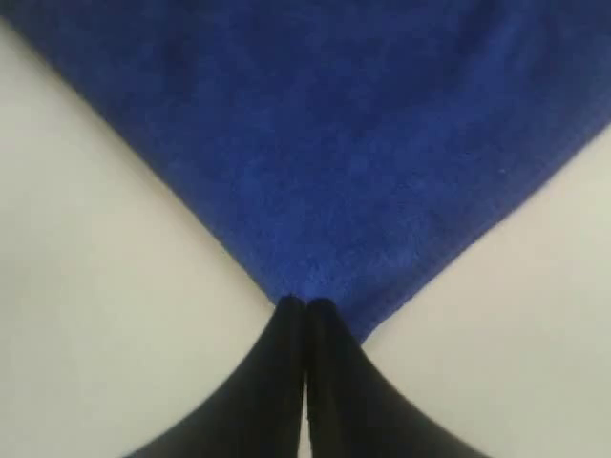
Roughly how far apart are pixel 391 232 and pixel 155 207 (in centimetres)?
9.5

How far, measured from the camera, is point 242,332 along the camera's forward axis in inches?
7.61

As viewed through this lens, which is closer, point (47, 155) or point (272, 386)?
point (272, 386)

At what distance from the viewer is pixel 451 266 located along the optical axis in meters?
0.194

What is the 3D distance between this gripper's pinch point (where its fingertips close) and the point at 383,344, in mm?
86

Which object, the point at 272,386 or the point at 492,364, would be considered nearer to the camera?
the point at 272,386

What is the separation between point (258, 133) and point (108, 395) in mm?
123

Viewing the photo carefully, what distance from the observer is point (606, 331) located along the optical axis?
0.647 ft

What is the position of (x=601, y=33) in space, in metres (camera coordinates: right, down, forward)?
(0.115, -0.068, 0.184)

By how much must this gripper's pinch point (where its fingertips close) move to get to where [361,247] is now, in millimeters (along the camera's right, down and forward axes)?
(23, -17, 66)

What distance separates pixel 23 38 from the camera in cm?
18.6

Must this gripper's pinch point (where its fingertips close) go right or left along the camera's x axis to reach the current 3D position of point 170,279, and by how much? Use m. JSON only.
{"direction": "left", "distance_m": 0.054}

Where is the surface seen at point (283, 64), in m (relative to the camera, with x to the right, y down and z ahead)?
(-0.009, -0.057, 0.185)

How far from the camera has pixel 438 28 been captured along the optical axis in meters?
0.183

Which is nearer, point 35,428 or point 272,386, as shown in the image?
point 272,386

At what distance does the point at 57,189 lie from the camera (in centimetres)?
18.9

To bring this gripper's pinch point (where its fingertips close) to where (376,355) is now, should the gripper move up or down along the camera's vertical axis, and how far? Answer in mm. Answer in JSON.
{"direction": "down", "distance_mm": 29}

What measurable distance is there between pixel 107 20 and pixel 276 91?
2.80 inches

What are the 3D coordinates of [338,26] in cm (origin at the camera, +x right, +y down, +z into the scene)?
(1.3, -7.1, 18.3)

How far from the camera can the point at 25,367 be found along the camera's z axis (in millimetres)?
191

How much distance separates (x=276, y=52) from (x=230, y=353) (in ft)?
0.401

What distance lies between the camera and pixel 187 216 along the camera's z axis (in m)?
0.191

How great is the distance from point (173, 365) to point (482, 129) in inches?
6.14

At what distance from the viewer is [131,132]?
0.187 metres
